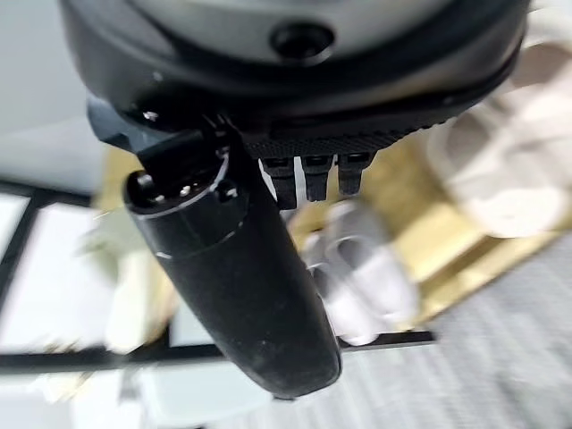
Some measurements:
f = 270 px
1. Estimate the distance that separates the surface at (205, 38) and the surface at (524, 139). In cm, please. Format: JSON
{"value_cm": 33.8}
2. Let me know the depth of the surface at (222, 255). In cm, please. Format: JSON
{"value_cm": 6.2}
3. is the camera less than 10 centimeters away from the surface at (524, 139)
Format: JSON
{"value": false}
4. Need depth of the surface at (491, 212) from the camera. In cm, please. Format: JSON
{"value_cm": 28.8}
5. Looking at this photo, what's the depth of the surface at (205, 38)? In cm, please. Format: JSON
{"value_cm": 4.2}
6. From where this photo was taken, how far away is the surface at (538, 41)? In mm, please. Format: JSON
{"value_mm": 244}
